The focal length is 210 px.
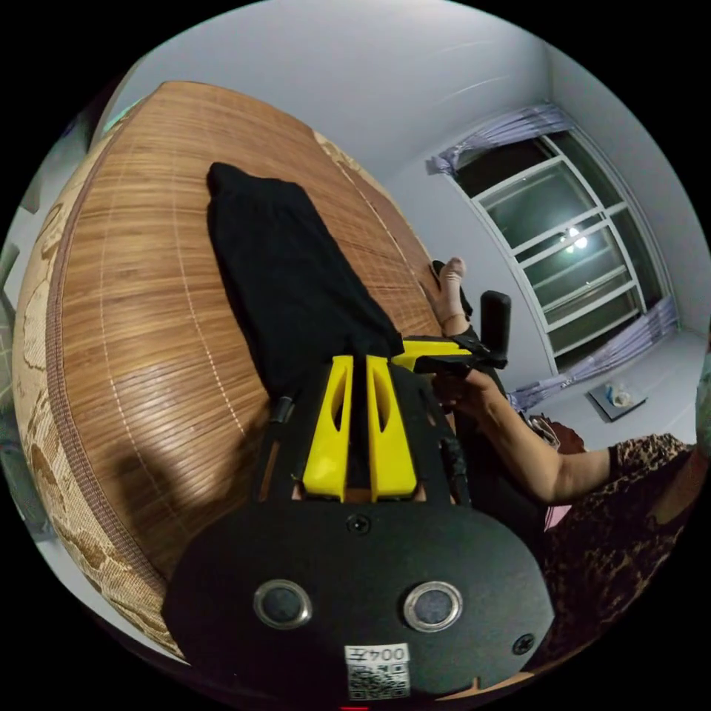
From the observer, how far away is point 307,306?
23.3cm

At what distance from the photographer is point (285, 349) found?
0.617ft

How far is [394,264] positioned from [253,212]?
1.540 feet

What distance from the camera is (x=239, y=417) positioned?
14.0 cm

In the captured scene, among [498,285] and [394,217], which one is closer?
[394,217]

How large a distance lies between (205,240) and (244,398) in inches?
6.68

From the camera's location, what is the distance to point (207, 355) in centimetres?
13.6

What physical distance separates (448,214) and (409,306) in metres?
2.241

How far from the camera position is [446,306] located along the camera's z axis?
782 millimetres

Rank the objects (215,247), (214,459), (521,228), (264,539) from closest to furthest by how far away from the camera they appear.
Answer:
1. (264,539)
2. (214,459)
3. (215,247)
4. (521,228)

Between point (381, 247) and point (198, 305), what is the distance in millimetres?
557

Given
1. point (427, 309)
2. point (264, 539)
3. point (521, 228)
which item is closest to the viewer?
point (264, 539)

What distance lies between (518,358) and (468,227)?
5.182 feet

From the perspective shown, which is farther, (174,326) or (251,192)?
(251,192)

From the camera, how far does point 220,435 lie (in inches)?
4.85

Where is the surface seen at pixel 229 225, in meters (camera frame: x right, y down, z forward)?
(-0.142, -0.149, 0.173)

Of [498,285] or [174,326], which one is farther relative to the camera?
[498,285]

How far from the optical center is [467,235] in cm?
189.1

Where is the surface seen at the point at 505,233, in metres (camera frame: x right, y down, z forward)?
(1.677, -1.467, 1.765)

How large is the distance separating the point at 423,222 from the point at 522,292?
1377 millimetres

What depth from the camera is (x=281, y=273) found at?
216 mm

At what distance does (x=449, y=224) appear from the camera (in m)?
1.940

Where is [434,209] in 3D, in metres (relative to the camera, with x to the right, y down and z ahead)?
(0.878, -1.775, 1.954)
